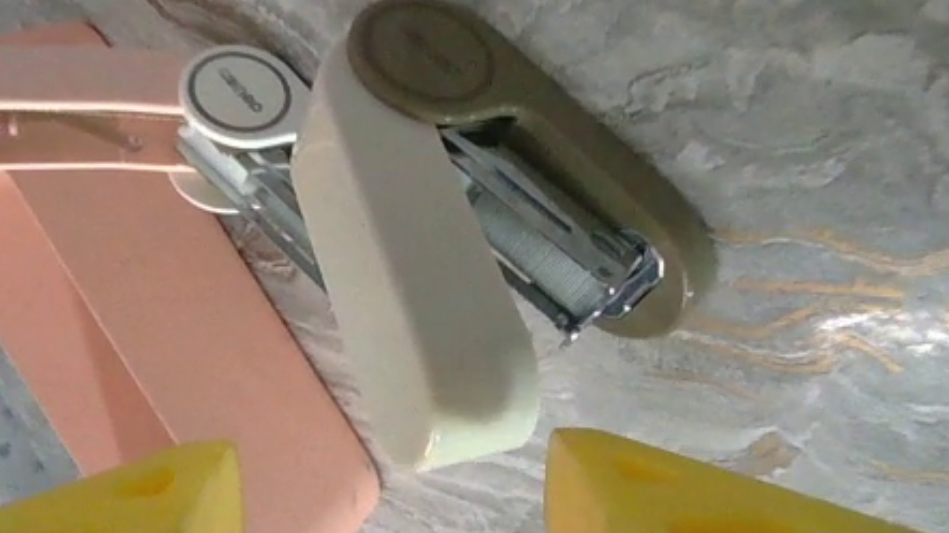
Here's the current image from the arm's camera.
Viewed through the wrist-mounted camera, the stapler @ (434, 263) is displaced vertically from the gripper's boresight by 15mm up.
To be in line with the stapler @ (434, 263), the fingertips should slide 5mm right.
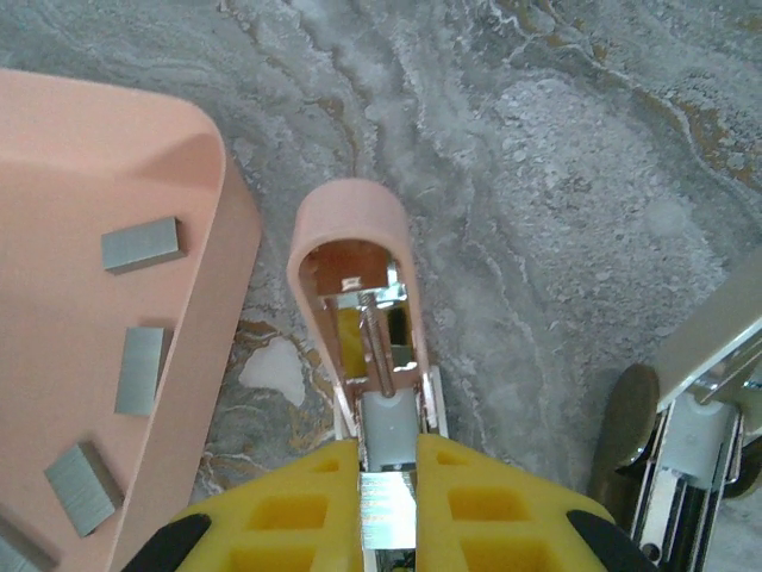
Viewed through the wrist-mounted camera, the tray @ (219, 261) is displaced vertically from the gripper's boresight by 28mm up.
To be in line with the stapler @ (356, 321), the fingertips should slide 6mm left.
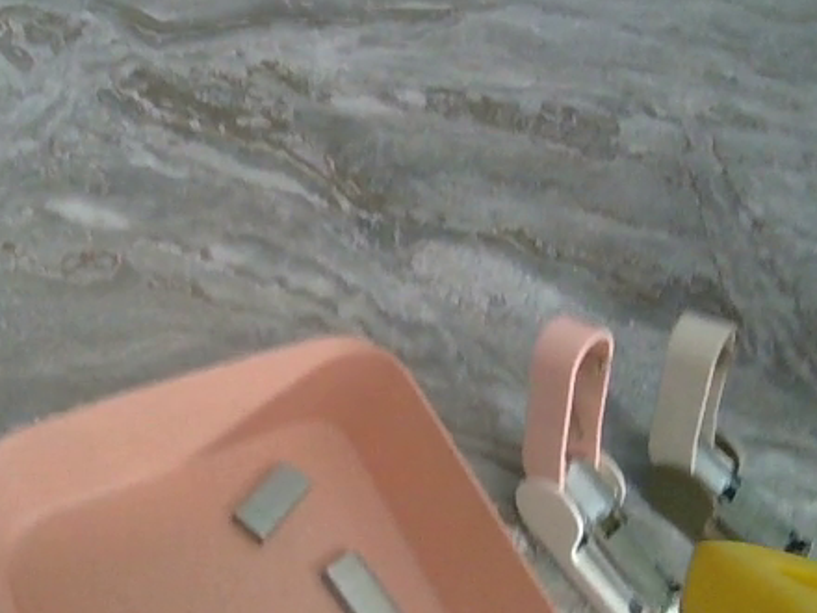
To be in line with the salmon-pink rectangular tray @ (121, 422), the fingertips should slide 56mm left.
